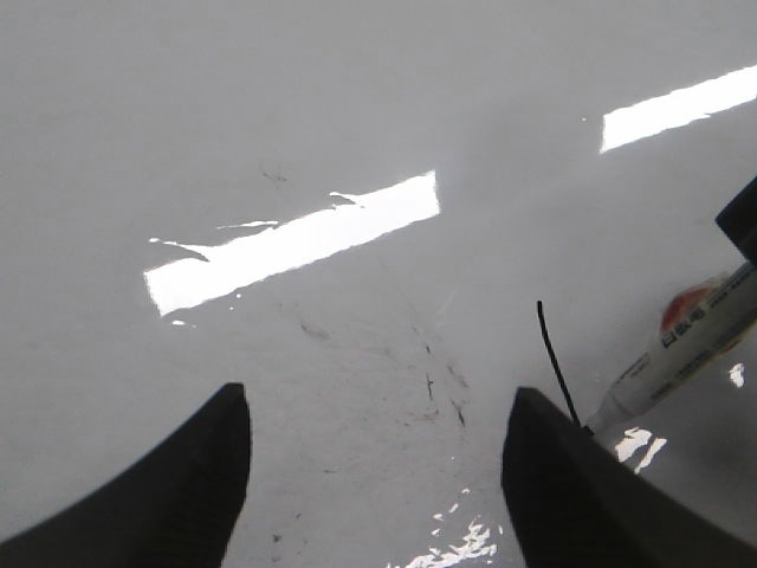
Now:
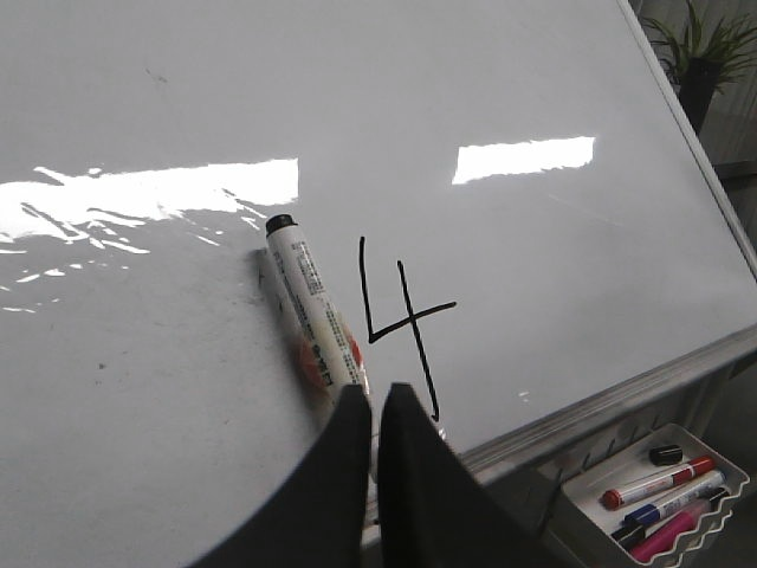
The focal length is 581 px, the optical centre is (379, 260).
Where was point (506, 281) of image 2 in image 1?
hidden
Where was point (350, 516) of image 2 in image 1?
on the gripper
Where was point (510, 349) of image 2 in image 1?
out of view
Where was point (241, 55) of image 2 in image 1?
[358, 122]
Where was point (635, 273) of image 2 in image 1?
out of view
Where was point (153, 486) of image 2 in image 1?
out of view
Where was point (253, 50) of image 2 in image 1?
[370, 113]
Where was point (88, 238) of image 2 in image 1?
hidden
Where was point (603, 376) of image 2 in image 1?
out of view
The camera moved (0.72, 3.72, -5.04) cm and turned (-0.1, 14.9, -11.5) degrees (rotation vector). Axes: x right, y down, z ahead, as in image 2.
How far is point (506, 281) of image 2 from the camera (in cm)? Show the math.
Match in image 1: hidden, so can't triangulate
Estimated depth ≈ 36.5 cm
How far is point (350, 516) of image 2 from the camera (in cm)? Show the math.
Match in image 1: it moves with the camera, so can't triangulate
Estimated depth ≈ 7.1 cm
